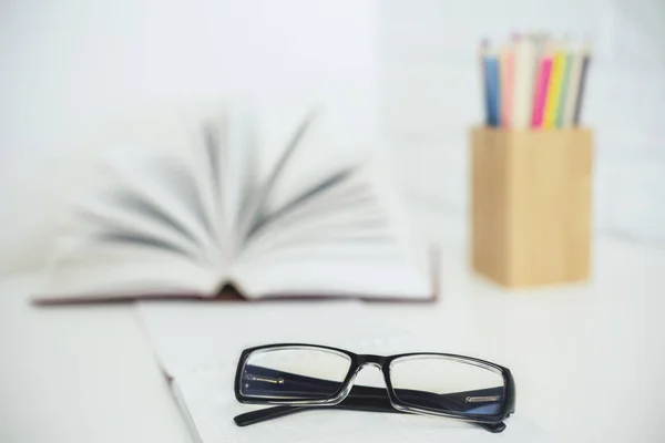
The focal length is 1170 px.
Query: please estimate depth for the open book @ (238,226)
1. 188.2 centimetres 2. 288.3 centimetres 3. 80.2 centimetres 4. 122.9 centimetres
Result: 3. 80.2 centimetres
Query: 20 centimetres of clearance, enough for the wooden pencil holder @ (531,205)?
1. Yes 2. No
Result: 1. Yes
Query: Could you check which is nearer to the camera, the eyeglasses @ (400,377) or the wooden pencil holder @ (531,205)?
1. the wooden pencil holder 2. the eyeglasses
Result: 2. the eyeglasses
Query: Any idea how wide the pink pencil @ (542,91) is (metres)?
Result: 0.007 metres.
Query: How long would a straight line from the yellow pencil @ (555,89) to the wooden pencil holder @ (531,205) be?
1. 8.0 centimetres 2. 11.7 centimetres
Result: 1. 8.0 centimetres
